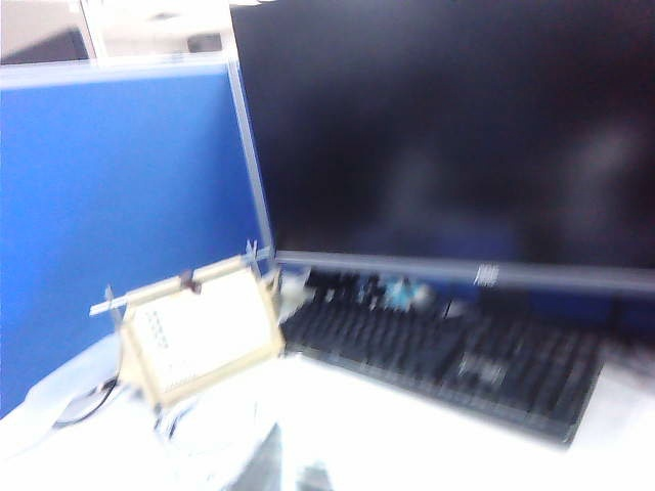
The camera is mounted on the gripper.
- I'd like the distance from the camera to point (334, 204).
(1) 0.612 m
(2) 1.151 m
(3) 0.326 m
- 1
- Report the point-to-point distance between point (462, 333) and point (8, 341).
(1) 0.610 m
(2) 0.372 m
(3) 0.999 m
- 1
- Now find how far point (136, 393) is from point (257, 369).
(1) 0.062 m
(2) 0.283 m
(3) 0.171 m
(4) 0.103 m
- 3
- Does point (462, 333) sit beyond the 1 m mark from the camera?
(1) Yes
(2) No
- 2
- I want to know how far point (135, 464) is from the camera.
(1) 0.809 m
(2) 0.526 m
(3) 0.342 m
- 2
